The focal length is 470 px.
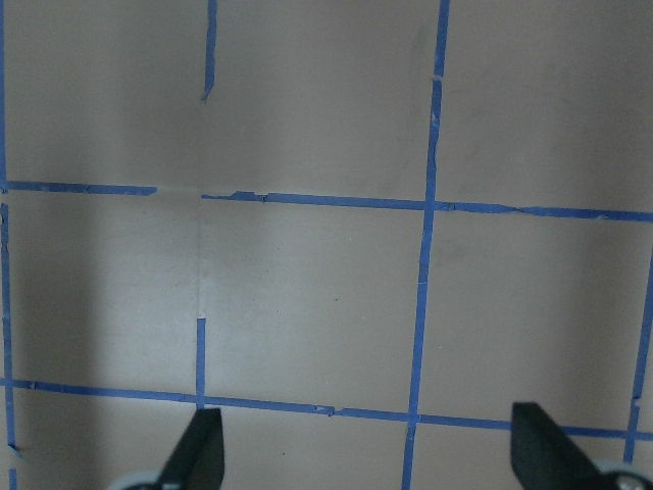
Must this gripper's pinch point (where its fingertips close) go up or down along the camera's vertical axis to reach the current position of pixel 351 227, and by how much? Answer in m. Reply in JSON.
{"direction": "up", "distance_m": 0.079}

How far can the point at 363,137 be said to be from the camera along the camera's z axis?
50.0 cm

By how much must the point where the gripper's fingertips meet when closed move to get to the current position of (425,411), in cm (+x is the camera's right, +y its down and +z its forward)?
(9.8, 12.8, 37.3)

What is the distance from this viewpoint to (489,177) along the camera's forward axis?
1.624 ft

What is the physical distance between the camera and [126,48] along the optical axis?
0.510 m

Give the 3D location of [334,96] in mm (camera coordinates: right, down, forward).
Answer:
(7, -158, 497)

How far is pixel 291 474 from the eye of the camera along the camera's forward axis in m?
0.556

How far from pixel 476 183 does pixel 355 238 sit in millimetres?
140

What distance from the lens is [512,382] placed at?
0.522m

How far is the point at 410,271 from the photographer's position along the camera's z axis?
0.514m

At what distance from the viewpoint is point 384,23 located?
1.587 feet

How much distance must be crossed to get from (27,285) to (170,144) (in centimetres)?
24.2

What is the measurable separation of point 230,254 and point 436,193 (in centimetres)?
23.4

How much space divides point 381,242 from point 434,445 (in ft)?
0.789

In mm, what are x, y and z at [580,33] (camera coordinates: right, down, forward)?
(251, -213, 470)

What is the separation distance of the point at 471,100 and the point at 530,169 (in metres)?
0.094

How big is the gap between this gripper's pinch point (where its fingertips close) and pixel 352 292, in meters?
0.363

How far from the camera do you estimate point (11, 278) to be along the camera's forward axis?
55.4 centimetres

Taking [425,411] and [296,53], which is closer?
[296,53]

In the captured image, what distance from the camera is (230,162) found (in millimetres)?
516

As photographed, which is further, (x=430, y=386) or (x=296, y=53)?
(x=430, y=386)

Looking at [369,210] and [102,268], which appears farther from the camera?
[102,268]

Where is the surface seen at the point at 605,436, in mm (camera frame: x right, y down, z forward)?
(307, 210, 521)

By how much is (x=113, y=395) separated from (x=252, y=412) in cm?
16.7

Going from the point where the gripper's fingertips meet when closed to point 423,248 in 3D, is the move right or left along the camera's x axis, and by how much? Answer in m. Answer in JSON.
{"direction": "right", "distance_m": 0.091}
